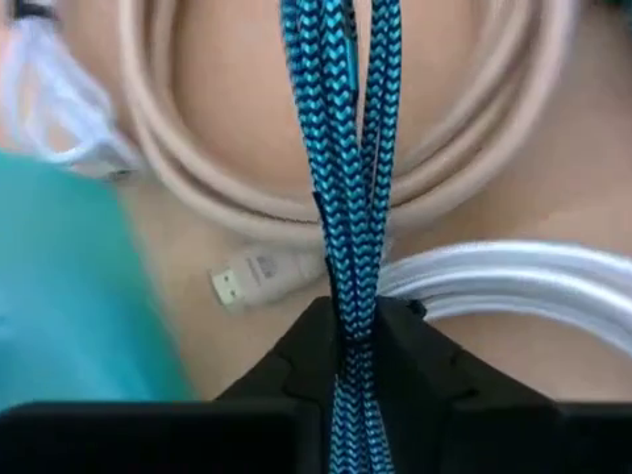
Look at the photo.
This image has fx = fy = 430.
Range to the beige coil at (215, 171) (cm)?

12.7 centimetres

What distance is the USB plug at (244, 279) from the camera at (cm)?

14.1 centimetres

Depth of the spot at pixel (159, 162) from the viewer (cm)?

13.2 centimetres

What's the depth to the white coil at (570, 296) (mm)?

101 millimetres

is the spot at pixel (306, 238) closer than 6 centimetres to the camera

no

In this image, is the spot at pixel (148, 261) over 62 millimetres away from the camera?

yes

